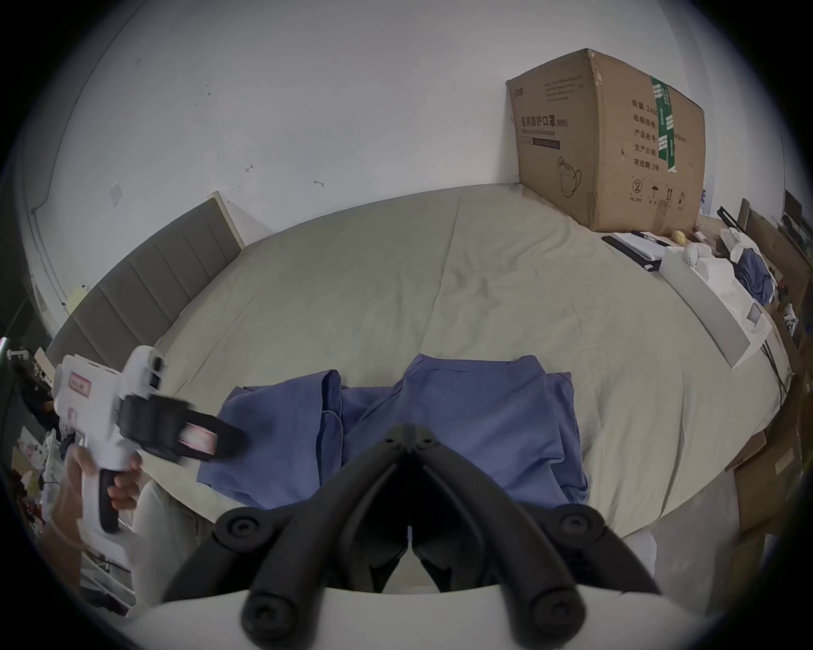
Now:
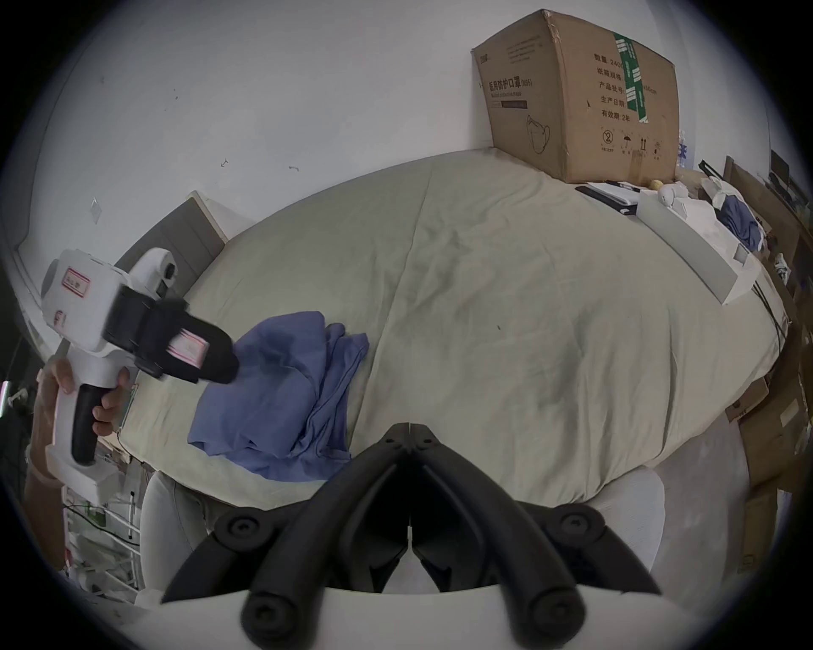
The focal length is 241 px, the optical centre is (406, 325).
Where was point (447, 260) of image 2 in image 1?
[475, 312]
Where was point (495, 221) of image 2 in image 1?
[524, 271]
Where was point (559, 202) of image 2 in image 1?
[586, 253]
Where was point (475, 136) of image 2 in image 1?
[502, 171]
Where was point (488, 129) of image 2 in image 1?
[515, 164]
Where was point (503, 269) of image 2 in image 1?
[532, 328]
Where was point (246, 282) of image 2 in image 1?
[260, 298]
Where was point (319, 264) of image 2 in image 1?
[340, 294]
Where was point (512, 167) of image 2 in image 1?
[540, 209]
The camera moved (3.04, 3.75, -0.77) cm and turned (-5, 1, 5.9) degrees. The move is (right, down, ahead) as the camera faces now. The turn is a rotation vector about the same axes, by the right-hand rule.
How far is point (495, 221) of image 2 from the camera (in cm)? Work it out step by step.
Same point in image 1: (524, 271)
Lens distortion: too large to triangulate
Depth by eye ≈ 39.6 cm
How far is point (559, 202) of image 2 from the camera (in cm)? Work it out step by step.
Same point in image 1: (586, 253)
Lens distortion: too large to triangulate
Depth by eye ≈ 40.2 cm
